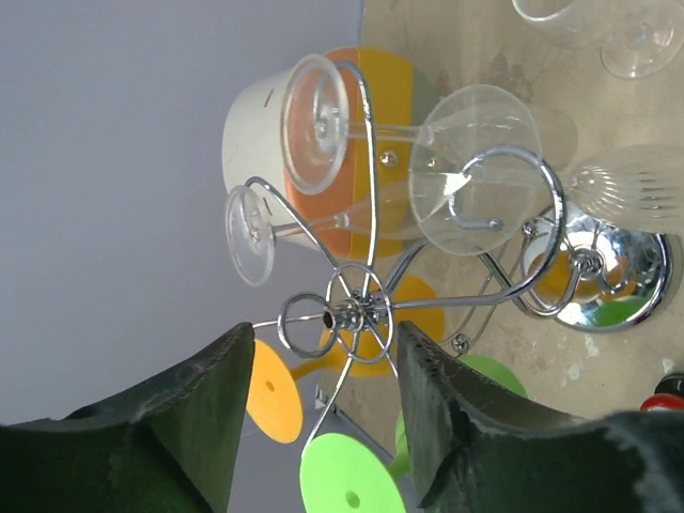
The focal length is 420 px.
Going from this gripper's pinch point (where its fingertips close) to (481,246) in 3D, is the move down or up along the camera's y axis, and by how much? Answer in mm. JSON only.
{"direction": "up", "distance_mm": 30}

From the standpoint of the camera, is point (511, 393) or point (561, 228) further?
point (561, 228)

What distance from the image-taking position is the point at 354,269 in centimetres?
23.6

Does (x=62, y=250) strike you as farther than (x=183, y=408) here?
Yes

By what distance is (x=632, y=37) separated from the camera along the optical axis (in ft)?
1.27

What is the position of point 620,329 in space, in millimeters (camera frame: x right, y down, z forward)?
(268, 68, 404)

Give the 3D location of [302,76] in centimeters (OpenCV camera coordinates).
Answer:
(-2.3, -9.6, 21.6)

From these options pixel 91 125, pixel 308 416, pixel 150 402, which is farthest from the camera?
pixel 308 416

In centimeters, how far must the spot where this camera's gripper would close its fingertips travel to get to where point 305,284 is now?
62.9

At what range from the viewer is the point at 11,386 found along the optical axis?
1.761ft

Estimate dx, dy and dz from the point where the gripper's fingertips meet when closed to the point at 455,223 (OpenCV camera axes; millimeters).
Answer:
(50, -39, 12)

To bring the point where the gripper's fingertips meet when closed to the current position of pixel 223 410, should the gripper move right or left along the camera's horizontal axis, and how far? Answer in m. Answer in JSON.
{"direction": "left", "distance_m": 0.024}

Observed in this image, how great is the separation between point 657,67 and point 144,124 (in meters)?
0.58

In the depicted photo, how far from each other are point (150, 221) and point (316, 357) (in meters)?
0.47

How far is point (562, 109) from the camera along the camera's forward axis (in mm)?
439

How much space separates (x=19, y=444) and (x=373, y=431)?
2.463 feet

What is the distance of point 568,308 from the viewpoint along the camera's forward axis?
1.413 ft

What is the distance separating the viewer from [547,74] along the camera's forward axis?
0.45m

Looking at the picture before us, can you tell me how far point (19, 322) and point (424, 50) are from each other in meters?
0.64

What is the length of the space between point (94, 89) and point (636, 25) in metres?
0.59

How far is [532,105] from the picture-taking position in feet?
1.52

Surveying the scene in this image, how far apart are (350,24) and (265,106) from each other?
0.34m

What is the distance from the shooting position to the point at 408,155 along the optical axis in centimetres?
47.8

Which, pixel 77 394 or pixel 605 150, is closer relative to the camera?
pixel 605 150

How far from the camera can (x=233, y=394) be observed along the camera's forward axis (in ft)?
0.38

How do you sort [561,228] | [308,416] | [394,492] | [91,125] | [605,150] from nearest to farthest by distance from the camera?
1. [561,228]
2. [394,492]
3. [605,150]
4. [91,125]
5. [308,416]

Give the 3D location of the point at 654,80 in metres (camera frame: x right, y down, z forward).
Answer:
(0.281, -0.164, 0.376)
